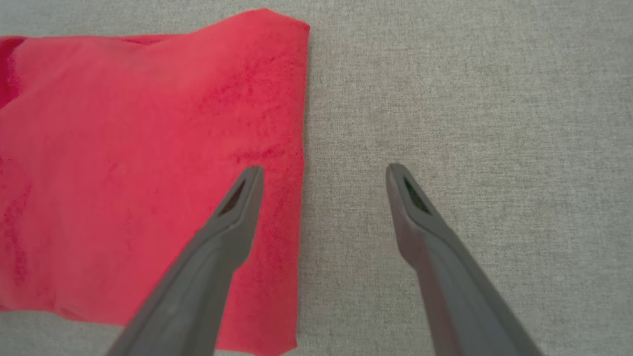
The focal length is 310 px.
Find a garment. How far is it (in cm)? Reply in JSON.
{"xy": [120, 167], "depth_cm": 15.4}
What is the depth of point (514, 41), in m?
0.17
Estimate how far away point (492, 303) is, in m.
0.06
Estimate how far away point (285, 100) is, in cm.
15.1
